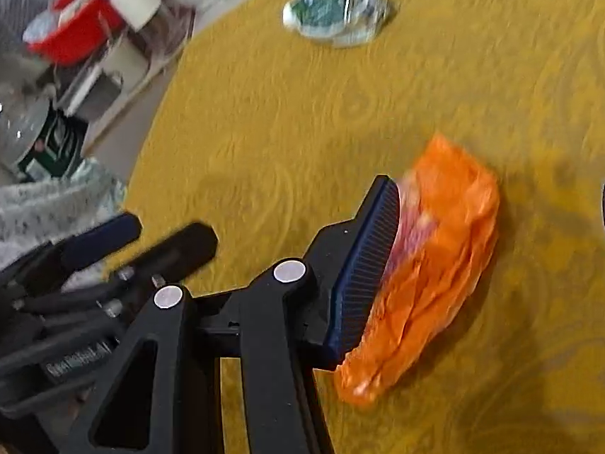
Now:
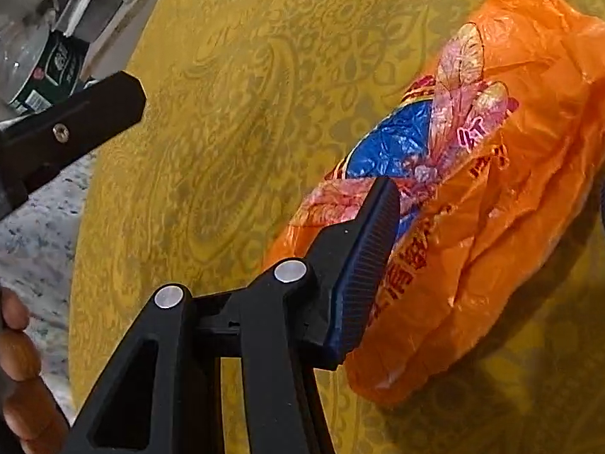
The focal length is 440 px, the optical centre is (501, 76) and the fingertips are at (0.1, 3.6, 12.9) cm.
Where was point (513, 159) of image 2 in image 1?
[434, 260]
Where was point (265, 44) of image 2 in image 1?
[267, 164]
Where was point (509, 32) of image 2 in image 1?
[435, 178]
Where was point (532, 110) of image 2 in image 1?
[446, 230]
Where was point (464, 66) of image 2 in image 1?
[409, 197]
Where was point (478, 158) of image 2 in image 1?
[414, 259]
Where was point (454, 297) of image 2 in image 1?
[400, 339]
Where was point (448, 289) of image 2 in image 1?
[397, 333]
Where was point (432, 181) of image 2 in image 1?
[390, 271]
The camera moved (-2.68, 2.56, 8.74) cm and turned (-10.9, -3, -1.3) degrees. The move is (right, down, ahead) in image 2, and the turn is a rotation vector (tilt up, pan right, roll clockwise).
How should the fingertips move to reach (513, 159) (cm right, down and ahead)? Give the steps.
In image 1: (434, 260)
Lens distortion: too large to triangulate
Depth by eye ≈ 12.4 cm
Right of the camera = (x − centre x) × depth / focal length = (513 − 501) × 12.4 / 440 = 0.3 cm
Down from the camera = (y − centre y) × depth / focal length = (159 − 76) × 12.4 / 440 = 2.3 cm
From the fingertips = (right, down, depth) − fingertips = (0.3, 2.3, 12.4) − (0.1, 3.6, 12.9) = (0.2, -1.3, -0.5) cm
If I closed now, would that point be between the fingertips? maybe
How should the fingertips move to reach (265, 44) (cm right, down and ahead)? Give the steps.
In image 1: (267, 164)
Lens distortion: too large to triangulate
Depth by eye ≈ 24.6 cm
Right of the camera ≈ -14.7 cm
Down from the camera ≈ -2.0 cm
From the fingertips = (right, down, depth) − fingertips = (-14.7, -2.0, 24.6) − (0.1, 3.6, 12.9) = (-14.8, -5.6, 11.7) cm
If I closed now, would that point be between the fingertips? no
